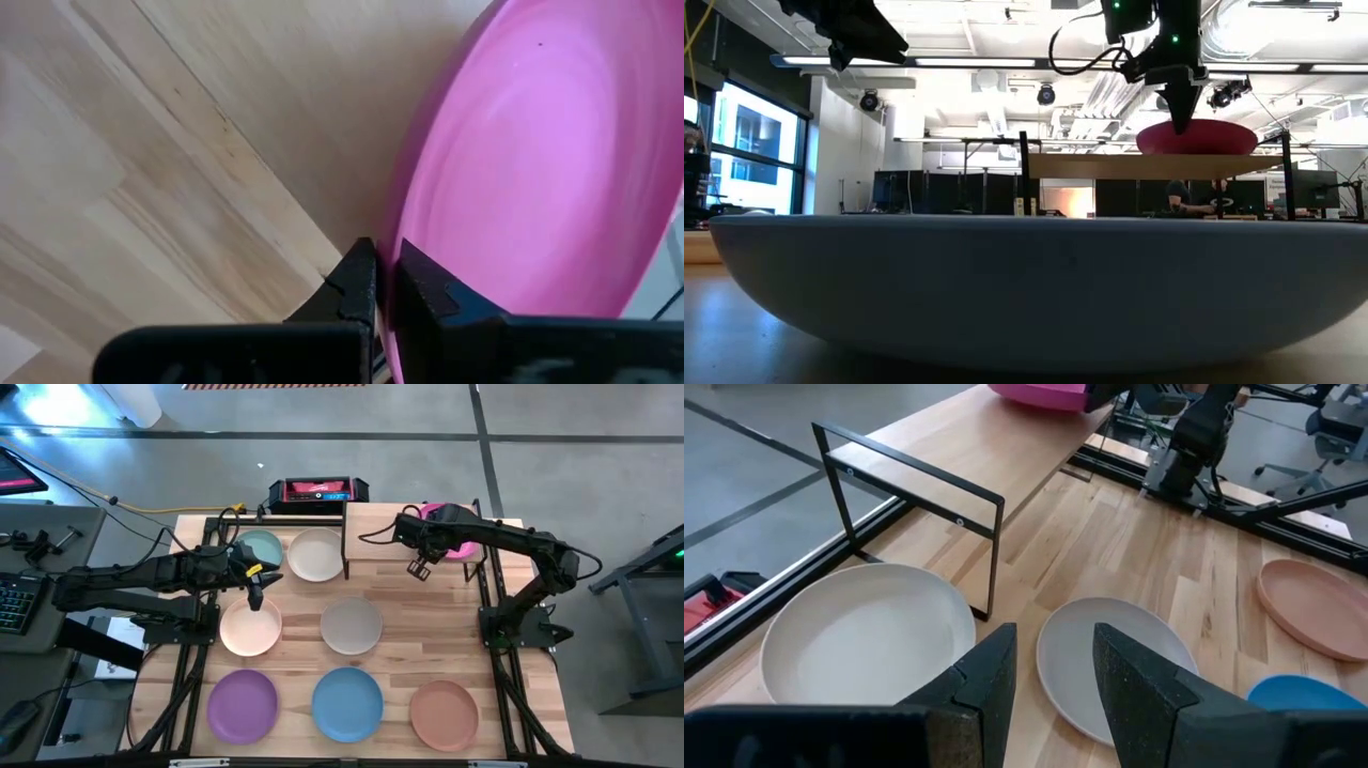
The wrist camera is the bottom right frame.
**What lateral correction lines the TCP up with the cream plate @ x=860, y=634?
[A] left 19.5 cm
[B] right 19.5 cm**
A

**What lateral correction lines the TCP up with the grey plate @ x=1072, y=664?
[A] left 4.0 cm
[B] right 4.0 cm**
B

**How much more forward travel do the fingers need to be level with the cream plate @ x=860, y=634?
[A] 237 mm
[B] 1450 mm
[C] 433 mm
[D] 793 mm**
A

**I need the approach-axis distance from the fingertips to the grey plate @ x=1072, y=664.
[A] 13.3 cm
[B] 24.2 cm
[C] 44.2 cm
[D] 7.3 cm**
B

